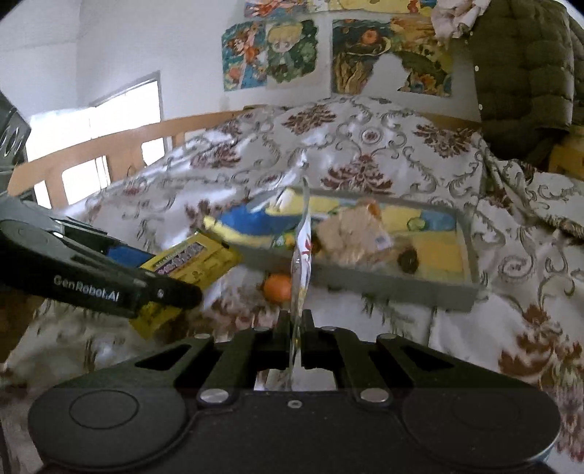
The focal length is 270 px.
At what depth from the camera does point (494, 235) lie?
1.153 ft

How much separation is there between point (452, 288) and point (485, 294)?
0.069 metres

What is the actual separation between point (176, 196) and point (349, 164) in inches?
16.01

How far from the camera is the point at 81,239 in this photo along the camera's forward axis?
0.163m

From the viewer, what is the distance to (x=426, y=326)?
24.7 cm

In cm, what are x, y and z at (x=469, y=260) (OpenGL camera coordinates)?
(22.0, -1.1, -29.7)

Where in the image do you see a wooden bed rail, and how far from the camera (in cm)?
(109, 145), 52.9 cm

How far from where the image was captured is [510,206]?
43.7 centimetres

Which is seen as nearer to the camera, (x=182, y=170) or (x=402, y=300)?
(x=402, y=300)

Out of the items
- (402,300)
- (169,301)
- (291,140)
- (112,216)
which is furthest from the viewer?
(291,140)

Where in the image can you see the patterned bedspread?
(365, 145)

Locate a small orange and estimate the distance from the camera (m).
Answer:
[277, 287], 0.305 m

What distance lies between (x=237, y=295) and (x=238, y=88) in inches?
49.44

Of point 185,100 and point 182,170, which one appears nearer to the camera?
point 182,170

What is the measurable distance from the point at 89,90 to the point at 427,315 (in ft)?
8.649

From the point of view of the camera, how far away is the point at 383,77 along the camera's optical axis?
3.136 feet

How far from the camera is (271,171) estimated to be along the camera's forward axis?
63.7 centimetres

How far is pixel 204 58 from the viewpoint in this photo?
1.141 metres

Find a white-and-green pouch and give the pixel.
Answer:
(302, 251)

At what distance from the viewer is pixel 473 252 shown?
28.8cm

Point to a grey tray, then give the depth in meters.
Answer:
[383, 287], 0.278 meters

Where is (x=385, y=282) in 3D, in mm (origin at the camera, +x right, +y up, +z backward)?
(93, -32, -273)

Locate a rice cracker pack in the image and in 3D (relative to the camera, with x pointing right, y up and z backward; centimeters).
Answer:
(354, 233), at (7.1, 2.2, -33.0)
